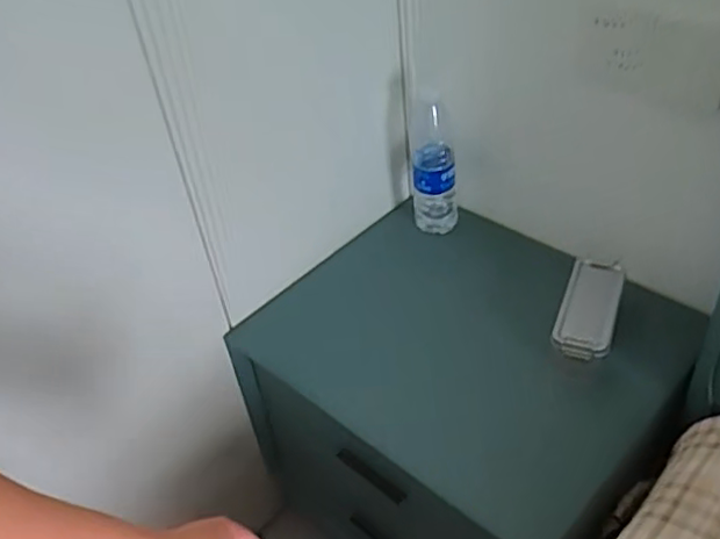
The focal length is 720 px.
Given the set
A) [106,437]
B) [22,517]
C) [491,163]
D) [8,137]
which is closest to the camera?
[22,517]

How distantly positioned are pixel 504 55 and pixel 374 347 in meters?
0.386

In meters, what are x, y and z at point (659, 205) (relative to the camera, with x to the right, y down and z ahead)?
(0.371, -0.080, 0.888)

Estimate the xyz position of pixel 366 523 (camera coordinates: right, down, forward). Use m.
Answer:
(0.009, 0.348, 0.981)

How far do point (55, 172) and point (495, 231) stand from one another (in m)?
0.583

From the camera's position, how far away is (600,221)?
94.6 centimetres

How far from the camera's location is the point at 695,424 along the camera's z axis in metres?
0.744

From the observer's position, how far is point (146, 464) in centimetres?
87.1

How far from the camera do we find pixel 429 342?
34.88 inches

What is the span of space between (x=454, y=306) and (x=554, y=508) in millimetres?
288

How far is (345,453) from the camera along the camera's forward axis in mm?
883

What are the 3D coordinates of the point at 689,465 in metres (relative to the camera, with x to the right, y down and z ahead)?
(0.323, 0.192, 0.703)

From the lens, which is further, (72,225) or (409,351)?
(409,351)

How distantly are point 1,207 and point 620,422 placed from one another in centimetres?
67.4

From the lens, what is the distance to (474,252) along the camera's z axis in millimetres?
993

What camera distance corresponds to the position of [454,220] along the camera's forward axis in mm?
1031

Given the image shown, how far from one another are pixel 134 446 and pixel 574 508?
50.6 cm

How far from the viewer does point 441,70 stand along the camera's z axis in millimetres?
918

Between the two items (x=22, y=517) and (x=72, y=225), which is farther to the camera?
(x=72, y=225)

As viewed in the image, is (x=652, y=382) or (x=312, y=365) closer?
(x=652, y=382)

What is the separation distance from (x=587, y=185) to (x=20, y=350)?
0.695 meters

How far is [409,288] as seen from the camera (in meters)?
0.959

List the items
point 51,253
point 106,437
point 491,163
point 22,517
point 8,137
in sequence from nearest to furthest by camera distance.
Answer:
1. point 22,517
2. point 8,137
3. point 51,253
4. point 106,437
5. point 491,163
